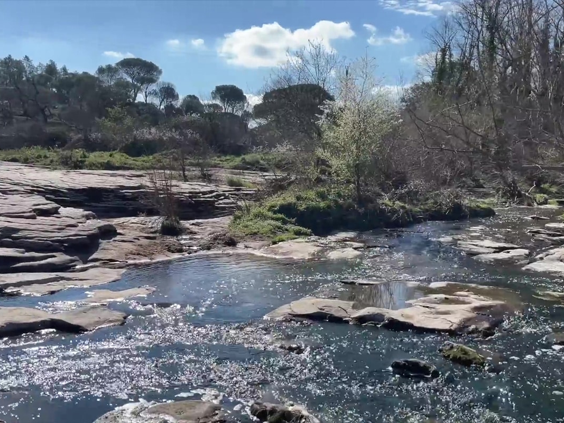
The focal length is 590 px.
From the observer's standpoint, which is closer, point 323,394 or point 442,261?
point 323,394

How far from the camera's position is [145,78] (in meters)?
74.9

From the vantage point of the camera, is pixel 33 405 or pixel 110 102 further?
pixel 110 102

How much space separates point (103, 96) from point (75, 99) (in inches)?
288

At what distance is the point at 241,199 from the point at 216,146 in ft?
75.9

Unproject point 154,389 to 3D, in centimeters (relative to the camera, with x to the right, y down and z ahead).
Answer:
(-153, 213, 705)

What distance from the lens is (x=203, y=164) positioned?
101 feet

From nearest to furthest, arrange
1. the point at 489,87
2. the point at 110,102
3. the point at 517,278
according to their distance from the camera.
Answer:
the point at 489,87 → the point at 517,278 → the point at 110,102

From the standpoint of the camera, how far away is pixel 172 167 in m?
24.8

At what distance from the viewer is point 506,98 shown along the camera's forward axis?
25.2 ft

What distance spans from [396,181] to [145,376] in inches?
764

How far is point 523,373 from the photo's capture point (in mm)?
7624

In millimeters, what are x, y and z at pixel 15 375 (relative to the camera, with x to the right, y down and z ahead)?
(-3387, 2076, 7401)

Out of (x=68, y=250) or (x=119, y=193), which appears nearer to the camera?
(x=68, y=250)

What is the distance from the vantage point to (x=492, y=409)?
6.68m

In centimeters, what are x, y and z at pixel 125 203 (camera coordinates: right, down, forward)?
(-548, -29, 2058)

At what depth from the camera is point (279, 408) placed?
20.9 feet

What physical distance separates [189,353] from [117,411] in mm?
1869

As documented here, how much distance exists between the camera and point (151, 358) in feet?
26.4

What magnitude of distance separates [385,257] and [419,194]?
396 inches

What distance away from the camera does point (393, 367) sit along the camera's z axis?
25.4ft

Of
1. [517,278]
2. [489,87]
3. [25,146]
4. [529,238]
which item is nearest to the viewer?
[489,87]

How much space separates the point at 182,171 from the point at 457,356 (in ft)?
72.8
